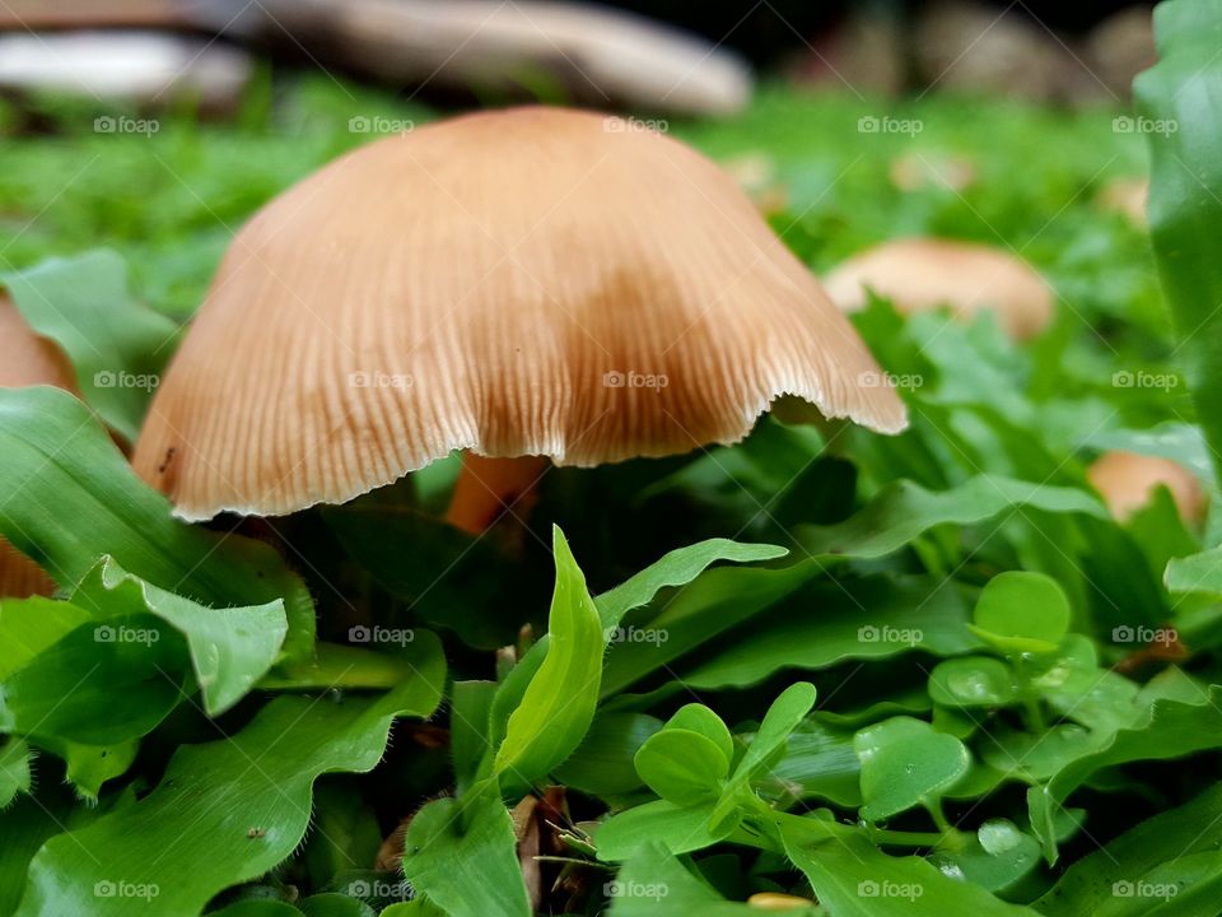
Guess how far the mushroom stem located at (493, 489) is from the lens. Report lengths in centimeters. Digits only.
11.7
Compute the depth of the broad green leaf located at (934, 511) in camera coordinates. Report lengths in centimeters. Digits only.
11.1
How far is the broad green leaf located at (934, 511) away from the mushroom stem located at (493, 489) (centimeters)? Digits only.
3.1
